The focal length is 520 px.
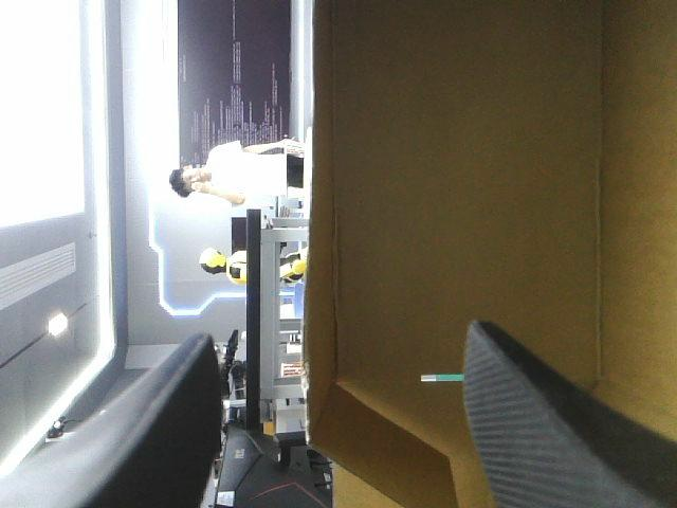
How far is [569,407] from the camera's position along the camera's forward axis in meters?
0.081

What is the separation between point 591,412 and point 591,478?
0.017m

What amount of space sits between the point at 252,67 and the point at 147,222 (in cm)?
184.3

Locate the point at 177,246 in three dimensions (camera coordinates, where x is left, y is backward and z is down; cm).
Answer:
(157.4, -524.9, 18.1)

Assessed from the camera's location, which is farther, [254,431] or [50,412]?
[50,412]

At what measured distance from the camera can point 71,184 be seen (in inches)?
174.43

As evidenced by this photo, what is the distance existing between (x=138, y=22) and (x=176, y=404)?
533.5 cm

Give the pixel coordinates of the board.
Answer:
(476, 191)

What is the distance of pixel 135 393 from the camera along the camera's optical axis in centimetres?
9.0

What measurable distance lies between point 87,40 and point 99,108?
1.874 ft

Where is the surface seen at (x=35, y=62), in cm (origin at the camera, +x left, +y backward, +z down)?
(213.5, -377.8, -118.1)

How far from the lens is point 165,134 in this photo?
4.984 meters

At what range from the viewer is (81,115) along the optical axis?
14.972 ft

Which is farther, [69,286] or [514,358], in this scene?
[69,286]

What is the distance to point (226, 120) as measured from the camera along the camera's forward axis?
4.792m

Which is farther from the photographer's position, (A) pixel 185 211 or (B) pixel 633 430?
(A) pixel 185 211

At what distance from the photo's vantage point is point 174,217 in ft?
17.007

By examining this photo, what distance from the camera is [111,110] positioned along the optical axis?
4.807 m
